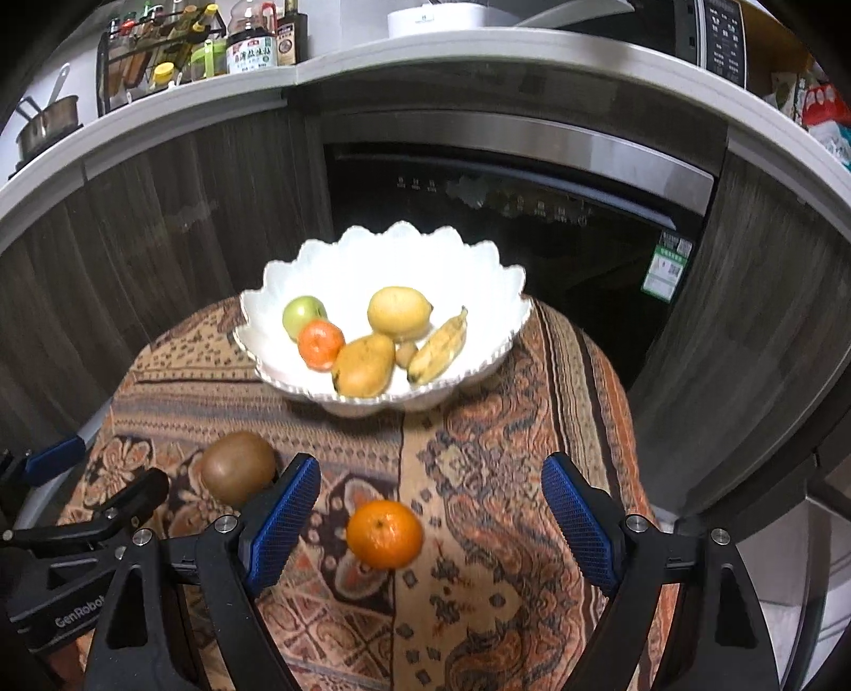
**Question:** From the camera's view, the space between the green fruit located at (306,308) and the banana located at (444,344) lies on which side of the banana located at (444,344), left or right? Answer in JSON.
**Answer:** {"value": "left"}

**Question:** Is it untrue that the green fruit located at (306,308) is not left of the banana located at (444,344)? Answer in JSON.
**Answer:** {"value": "yes"}

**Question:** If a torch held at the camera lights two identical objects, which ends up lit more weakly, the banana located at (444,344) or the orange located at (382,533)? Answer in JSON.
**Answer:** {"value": "the banana"}

